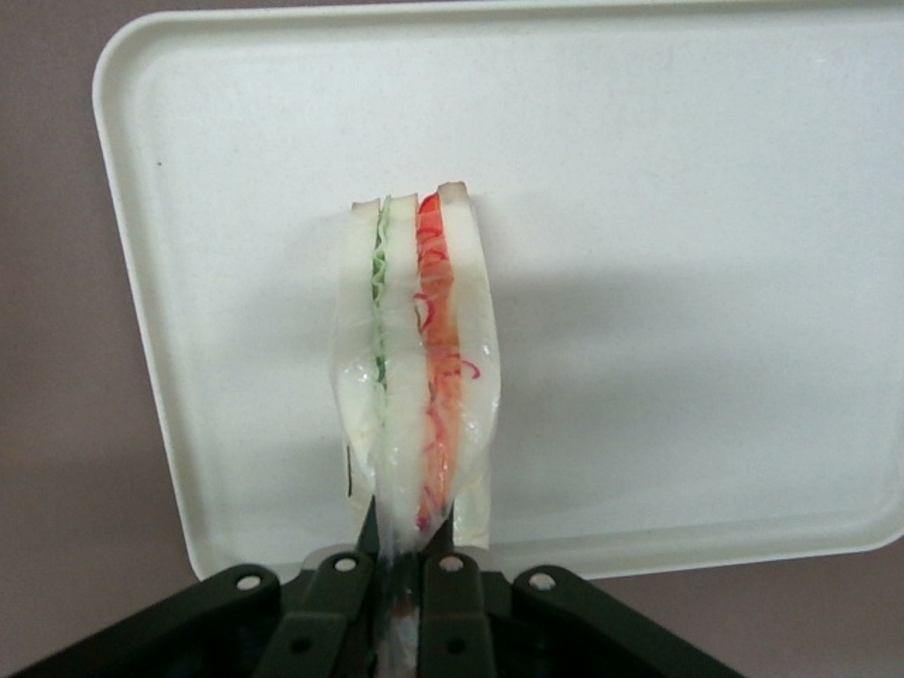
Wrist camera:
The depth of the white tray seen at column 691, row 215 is 24.6cm.
